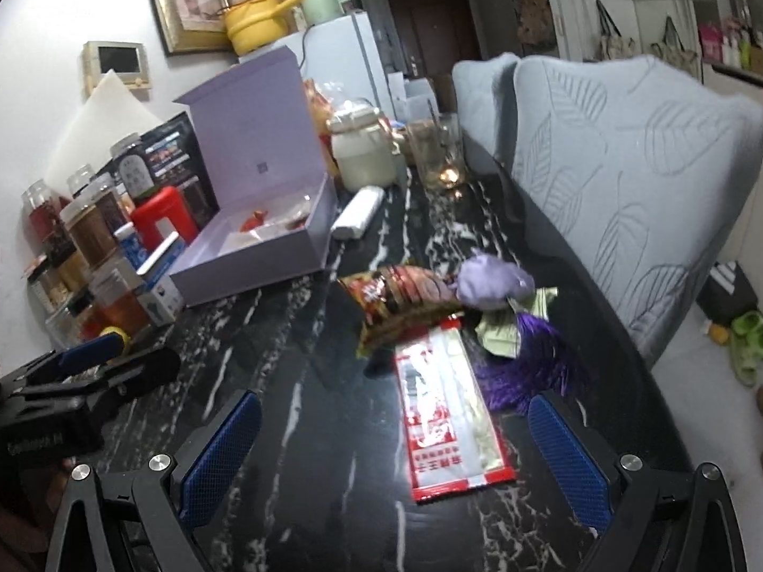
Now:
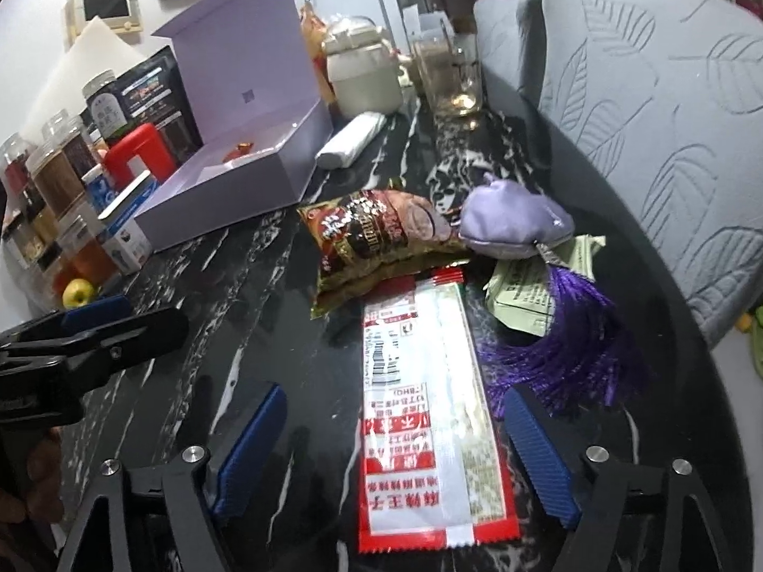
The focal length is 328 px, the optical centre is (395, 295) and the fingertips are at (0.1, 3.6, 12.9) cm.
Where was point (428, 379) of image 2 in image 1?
[444, 390]
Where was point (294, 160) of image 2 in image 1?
[316, 234]
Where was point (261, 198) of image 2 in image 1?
[291, 266]
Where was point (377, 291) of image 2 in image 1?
[403, 336]
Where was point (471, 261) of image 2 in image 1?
[465, 314]
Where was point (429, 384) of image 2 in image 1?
[446, 392]
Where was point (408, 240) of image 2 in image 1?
[423, 301]
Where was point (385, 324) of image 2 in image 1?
[411, 358]
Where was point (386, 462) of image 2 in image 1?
[425, 441]
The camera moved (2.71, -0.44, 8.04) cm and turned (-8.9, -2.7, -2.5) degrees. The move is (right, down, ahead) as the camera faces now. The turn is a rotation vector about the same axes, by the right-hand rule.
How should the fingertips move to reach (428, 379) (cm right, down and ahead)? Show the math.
Match in image 1: (444, 390)
Lens distortion: too large to triangulate
Depth ≈ 13.5 cm
Right of the camera = (x - centre x) × depth / focal length = (428 - 395) × 13.5 / 328 = 1.4 cm
Down from the camera = (y - centre y) × depth / focal length = (379 - 295) × 13.5 / 328 = 3.5 cm
From the fingertips = (right, down, depth) - fingertips = (1.4, 3.5, 13.5) - (0.1, 3.6, 12.9) = (1.3, -0.1, 0.6) cm
Would closing now pinch that exact spot? maybe
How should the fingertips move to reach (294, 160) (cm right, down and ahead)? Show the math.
Match in image 1: (316, 234)
Lens distortion: too large to triangulate
Depth ≈ 29.5 cm
Right of the camera ≈ -10.0 cm
Down from the camera ≈ -13.4 cm
From the fingertips = (right, down, depth) - fingertips = (-10.0, -13.4, 29.5) - (0.1, 3.6, 12.9) = (-10.1, -17.0, 16.6) cm
Would closing now pinch that exact spot? no
